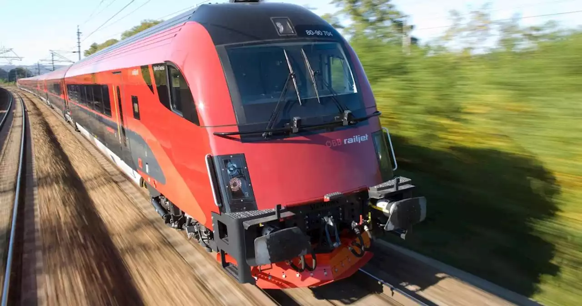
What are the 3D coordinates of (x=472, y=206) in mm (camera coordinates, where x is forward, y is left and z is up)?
(6320, -2766, -820)

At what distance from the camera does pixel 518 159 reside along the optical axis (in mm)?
5574

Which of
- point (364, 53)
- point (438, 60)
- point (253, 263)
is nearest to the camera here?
point (253, 263)

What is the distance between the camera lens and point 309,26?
5281mm

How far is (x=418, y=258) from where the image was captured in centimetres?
580

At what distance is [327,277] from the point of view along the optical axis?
449cm

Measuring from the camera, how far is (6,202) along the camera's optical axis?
360 inches

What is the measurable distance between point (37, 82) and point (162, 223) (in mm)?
40939

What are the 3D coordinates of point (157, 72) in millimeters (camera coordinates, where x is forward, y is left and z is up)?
(5434, 1753, 1050)

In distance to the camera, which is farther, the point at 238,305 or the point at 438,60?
the point at 438,60

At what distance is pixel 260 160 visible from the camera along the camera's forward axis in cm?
437

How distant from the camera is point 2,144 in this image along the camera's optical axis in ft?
57.4

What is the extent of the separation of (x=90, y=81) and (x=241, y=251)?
28.3 feet

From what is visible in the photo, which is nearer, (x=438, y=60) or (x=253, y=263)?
(x=253, y=263)

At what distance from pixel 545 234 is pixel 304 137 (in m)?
3.49

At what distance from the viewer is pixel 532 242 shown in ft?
18.6

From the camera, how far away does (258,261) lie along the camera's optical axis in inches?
158

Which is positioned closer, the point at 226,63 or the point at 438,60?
the point at 226,63

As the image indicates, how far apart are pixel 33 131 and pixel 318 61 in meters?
20.4

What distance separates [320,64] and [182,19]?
6.33 ft

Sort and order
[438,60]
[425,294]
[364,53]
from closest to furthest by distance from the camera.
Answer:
[425,294], [438,60], [364,53]

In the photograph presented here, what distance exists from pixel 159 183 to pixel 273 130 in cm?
232

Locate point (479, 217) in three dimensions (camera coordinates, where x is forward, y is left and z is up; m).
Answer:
(6.25, -2.83, -0.98)
